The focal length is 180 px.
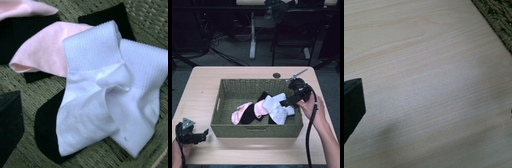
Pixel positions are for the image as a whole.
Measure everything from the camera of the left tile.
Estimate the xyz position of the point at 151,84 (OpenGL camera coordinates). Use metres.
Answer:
(0.085, 0.000, -0.223)

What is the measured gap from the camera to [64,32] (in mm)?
257

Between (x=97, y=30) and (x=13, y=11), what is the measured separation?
0.12 metres

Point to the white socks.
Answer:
(107, 96)

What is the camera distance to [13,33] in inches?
10.58

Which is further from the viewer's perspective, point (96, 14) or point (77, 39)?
point (96, 14)

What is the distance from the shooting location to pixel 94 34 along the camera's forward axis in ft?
0.75

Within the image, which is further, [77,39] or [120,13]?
[120,13]

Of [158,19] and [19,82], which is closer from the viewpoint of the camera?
[158,19]

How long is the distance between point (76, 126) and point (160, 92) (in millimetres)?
127

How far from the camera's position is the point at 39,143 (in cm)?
24.2

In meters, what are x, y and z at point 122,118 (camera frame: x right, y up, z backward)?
(0.047, -0.041, -0.217)

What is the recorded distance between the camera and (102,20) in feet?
0.88

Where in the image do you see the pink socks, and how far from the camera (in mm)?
(44, 48), 248 mm

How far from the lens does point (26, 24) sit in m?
0.27

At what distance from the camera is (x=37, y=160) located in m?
0.24

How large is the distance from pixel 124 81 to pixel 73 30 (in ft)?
0.33

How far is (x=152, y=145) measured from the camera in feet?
0.63

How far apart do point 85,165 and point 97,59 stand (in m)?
0.14
